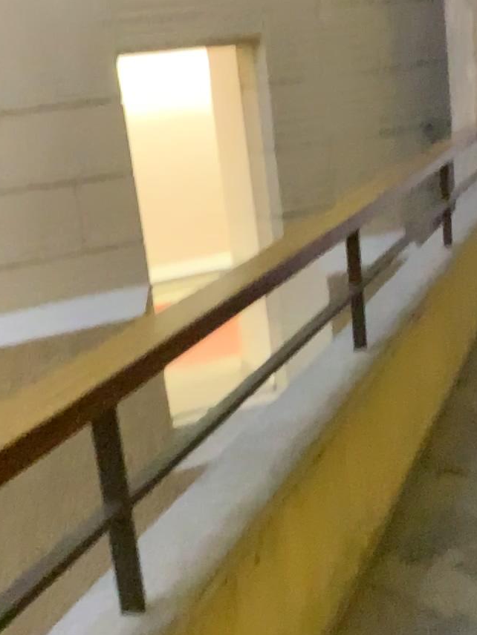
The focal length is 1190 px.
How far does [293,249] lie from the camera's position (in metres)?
3.00

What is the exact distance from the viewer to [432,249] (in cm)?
471

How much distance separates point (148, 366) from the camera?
2.04 meters

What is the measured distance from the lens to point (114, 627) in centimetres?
199

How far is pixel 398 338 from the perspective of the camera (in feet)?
12.9

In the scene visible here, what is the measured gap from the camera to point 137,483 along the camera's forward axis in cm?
225

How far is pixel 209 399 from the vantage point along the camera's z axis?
302 centimetres

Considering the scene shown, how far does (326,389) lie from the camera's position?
3313 mm

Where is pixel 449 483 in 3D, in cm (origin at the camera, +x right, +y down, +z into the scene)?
(69, 54, 383)

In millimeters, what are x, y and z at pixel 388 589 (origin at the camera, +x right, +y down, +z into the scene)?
(396, 723, 3101)

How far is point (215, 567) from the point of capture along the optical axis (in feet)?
7.16
